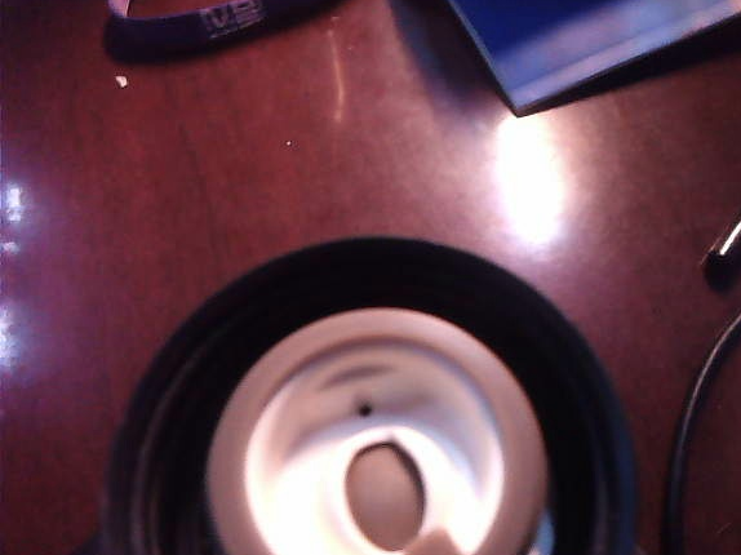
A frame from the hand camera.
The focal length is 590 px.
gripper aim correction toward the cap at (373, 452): 3 millimeters right; 26 millimeters up
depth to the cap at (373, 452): 75 millimeters
